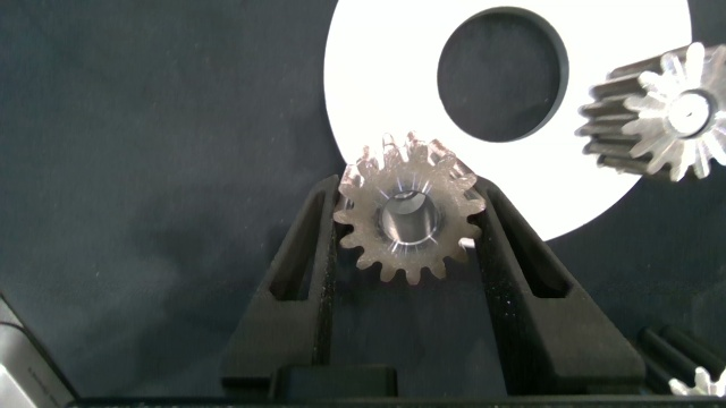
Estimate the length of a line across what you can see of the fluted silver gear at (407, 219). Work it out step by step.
True size ≈ 3.6 cm
Edge pixels: (398, 269), (422, 142)
Size in pixels = √((422 - 398)² + (269 - 142)²) = 129 px
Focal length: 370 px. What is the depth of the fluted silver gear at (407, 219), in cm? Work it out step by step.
Distance = focal length × true size / size in pixels = 370 × 3.6 / 129 = 10.3 cm
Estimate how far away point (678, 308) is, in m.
0.160
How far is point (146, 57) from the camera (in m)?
0.150
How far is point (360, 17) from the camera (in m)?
0.136
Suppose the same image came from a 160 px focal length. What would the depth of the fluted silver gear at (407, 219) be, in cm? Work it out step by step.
Distance = focal length × true size / size in pixels = 160 × 3.6 / 129 = 4.5 cm
